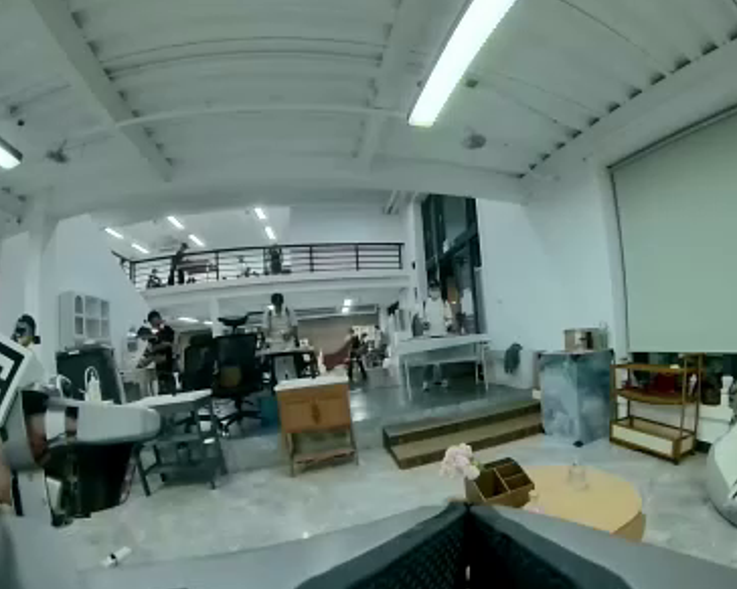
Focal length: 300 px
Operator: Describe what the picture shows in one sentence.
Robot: A wide-angle view of a bright, white-walled indoor space with several people, desks and chairs, a railed upper level, and a round table near pink flowers in the foreground.
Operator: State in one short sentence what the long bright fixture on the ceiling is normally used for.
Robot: It is used to light up the room.
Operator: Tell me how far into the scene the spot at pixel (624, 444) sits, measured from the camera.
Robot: Somewhere near 1.63 metres.
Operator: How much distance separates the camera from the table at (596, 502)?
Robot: Its depth is about 0.63 metres.
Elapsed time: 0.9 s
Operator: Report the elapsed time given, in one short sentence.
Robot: The elapsed time is 0.9 s.
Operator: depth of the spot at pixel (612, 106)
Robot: It's roughly 1.95 metres from the lens.
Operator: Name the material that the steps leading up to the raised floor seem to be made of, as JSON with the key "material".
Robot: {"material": "wood"}
